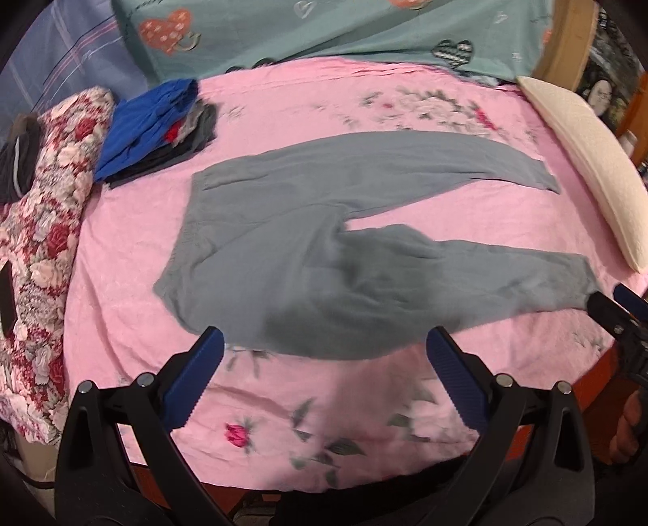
| pixel of the pink floral bedsheet | (130,283) |
| which farther the grey pants near (324,251) vs the spot at (255,61) | spot at (255,61) |
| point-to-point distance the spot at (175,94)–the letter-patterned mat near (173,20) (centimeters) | No letter-patterned mat in view. |
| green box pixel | Not in the image. |
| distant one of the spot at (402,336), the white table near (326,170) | White table not found. |
